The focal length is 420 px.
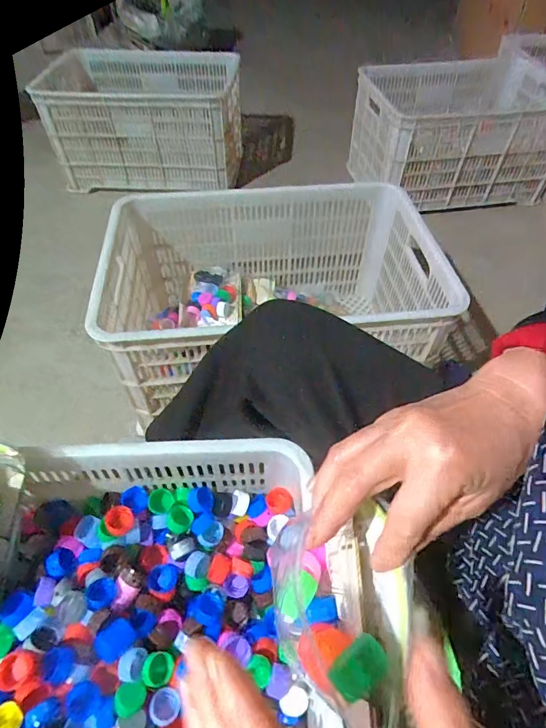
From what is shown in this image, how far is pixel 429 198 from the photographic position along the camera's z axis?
131.0cm

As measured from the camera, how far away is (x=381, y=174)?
1351 millimetres

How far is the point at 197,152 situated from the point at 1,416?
0.970 m

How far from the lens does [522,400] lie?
246 mm

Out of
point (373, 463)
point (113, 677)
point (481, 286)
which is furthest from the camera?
point (481, 286)

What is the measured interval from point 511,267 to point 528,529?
1.459 metres

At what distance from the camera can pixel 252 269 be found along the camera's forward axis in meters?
1.021

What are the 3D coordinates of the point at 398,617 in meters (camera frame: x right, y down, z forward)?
(0.073, 0.148, 0.245)

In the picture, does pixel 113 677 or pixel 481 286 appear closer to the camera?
pixel 113 677

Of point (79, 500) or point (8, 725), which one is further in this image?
point (79, 500)

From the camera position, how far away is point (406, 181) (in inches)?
49.32

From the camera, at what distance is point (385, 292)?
3.191 feet

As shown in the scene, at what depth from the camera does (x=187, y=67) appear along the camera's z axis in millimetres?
1488

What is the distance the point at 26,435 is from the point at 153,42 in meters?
2.119

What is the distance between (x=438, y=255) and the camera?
2.427 ft

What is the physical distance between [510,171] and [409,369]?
1144 mm

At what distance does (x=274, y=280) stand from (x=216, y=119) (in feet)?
1.929

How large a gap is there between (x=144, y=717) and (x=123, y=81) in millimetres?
1820

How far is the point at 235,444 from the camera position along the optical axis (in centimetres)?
51.1

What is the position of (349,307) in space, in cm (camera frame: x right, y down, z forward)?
(20.0, -14.8, 109.3)

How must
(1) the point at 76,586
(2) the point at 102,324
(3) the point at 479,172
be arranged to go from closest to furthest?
(1) the point at 76,586 < (2) the point at 102,324 < (3) the point at 479,172

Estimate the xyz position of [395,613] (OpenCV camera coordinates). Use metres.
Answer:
(0.073, 0.148, 0.248)

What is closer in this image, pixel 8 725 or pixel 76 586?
pixel 8 725
